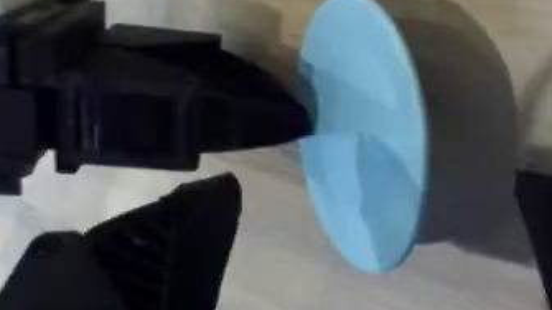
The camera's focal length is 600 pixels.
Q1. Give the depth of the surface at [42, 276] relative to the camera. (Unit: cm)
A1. 14 centimeters

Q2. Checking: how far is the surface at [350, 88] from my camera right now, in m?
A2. 0.24 meters

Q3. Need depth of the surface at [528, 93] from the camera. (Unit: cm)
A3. 22 centimeters

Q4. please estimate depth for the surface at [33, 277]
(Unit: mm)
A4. 145 millimeters

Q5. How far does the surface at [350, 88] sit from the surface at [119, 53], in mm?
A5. 98 millimeters

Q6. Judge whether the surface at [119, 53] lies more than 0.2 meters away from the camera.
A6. Yes

